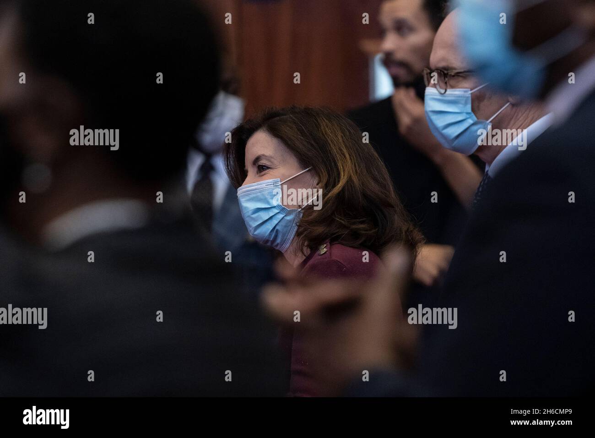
Can you tell how far the eyeglasses located at (442, 78) is from the camera?
Answer:
roughly 1.72 m
Quick one: depth of the blue surgical mask located at (455, 118)?
Answer:
roughly 1.70 m
